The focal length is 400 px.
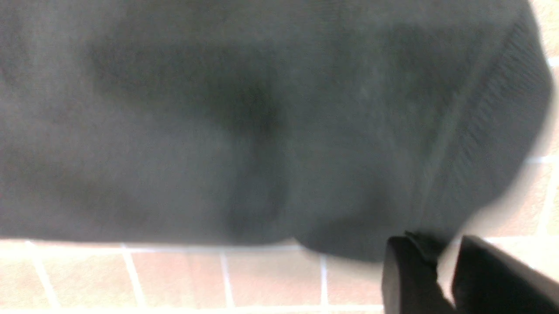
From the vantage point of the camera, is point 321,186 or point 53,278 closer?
point 321,186

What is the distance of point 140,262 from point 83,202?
4.0cm

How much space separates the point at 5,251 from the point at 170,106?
0.12 meters

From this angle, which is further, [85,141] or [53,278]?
[53,278]

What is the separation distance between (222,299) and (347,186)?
0.09m

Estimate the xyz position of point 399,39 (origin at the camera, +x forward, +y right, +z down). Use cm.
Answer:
(13.8, 3.9, -4.4)

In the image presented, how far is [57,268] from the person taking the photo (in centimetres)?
20.0

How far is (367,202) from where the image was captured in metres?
0.17

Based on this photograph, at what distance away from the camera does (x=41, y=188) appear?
0.560 feet

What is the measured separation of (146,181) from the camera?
0.553 ft

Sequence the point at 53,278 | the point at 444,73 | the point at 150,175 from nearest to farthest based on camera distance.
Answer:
the point at 444,73 < the point at 150,175 < the point at 53,278

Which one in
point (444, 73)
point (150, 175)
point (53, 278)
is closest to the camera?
point (444, 73)

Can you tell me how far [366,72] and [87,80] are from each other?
105 mm

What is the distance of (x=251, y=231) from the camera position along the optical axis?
178 millimetres

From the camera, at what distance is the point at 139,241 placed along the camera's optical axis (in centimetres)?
18.7

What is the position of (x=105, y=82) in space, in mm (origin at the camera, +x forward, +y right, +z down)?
(152, -70, -31)

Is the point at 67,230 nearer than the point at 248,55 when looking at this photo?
No

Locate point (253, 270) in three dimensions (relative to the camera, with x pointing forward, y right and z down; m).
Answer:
(0.189, -0.017, 0.051)

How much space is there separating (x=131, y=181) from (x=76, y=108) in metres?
0.04

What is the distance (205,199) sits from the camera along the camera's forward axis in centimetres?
17.1

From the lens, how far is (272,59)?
0.14 m

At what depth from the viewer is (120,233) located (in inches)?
7.31

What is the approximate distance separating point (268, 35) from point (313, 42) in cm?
1.6
